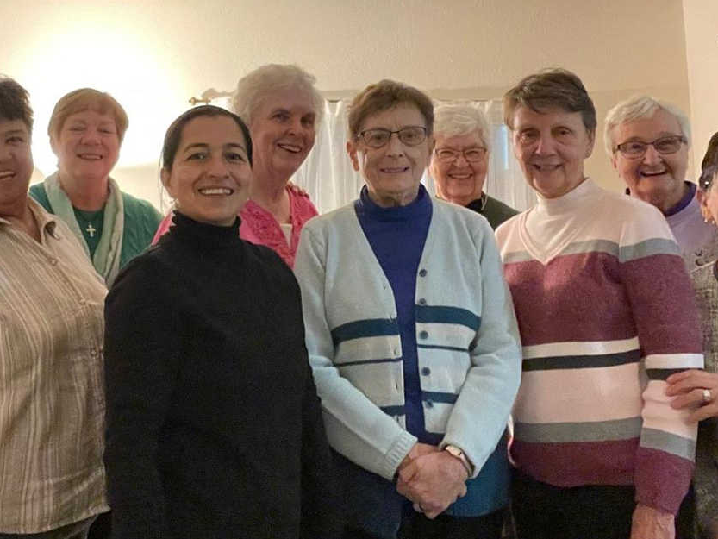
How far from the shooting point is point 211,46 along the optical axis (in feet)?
11.8

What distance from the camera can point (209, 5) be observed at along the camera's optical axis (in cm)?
360

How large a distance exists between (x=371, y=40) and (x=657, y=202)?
1933mm

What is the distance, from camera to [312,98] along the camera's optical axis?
73.0 inches

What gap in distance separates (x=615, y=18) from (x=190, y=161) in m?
3.00

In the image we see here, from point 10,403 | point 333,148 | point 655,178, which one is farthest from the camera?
point 333,148

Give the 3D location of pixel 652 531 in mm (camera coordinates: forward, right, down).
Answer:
(1361, 547, 488)

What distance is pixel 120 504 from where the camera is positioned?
110cm

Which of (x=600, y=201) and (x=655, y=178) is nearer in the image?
(x=600, y=201)

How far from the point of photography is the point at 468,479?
55.9 inches

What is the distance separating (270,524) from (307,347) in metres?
0.34

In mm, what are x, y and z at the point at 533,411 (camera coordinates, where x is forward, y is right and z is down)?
(1510, 360, 292)

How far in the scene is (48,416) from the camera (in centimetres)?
139

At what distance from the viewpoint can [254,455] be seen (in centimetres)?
122

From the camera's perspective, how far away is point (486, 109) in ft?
11.8

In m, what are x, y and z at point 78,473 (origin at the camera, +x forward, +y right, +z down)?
(1.42, -0.53, 0.39)

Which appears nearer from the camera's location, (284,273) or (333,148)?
(284,273)

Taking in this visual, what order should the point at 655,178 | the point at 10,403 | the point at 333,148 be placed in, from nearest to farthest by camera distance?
the point at 10,403
the point at 655,178
the point at 333,148

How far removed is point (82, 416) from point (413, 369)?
641 millimetres

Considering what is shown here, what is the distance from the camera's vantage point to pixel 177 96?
3586 millimetres

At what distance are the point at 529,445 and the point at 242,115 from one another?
3.39 feet

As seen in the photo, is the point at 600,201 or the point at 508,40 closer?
the point at 600,201

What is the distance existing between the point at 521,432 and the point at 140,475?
2.63 ft
